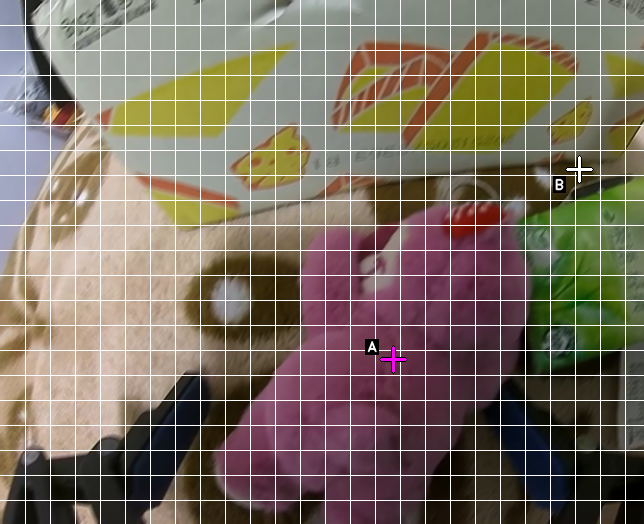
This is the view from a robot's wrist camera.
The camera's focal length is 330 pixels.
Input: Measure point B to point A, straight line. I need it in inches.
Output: 5.9
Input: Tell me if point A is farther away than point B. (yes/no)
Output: no
